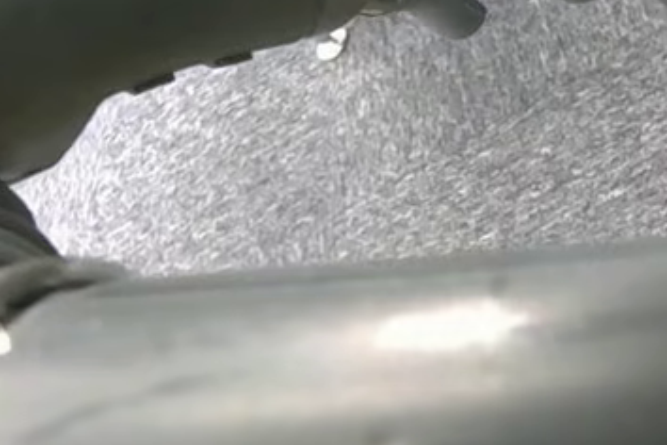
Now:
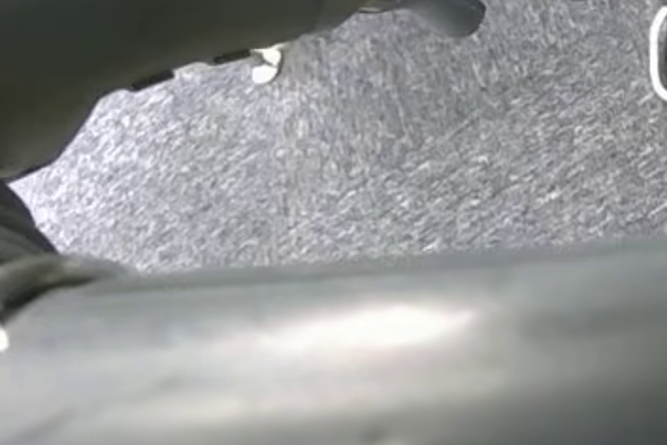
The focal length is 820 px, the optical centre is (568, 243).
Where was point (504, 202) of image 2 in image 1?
[565, 196]
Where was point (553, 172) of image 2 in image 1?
[617, 169]
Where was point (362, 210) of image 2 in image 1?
[420, 194]
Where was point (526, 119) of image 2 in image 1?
[592, 113]
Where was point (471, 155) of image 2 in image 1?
[534, 146]
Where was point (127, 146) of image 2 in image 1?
[190, 114]
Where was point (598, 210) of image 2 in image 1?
[662, 211]
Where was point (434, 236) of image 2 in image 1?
[491, 226]
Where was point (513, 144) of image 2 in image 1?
[577, 137]
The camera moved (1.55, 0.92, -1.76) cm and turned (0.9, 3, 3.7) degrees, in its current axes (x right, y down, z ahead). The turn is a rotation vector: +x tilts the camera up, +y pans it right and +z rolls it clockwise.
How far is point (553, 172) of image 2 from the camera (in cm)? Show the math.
Match in image 1: (617, 169)
Lens distortion: small
With the camera's turn undone = (617, 169) rotated by (-0.9, -3, -3.7) degrees = (570, 180)
Shift in x = 570 - 553 = 17 px
Pixels from centre = 570 - 568 = 2 px
Depth = (focal length * move right - pixels from centre * move ahead) / shift = (820 * 1.55 - 2 * (-1.76)) / 17 = (1271 - (-3.52)) / 17 = 1274.52 / 17 = 75.0 cm
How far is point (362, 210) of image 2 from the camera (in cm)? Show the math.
Match in image 1: (420, 194)
Lens distortion: small
With the camera's turn undone = (420, 194) rotated by (-0.9, -3, -3.7) degrees = (373, 218)
Shift in x = 373 - 362 = 11 px
Pixels from centre = 373 - 568 = -195 px
Depth = (focal length * move right - pixels from centre * move ahead) / shift = (820 * 1.55 - (-195) * (-1.76)) / 11 = (1271 - 343.2) / 11 = 927.8 / 11 = 84.3 cm
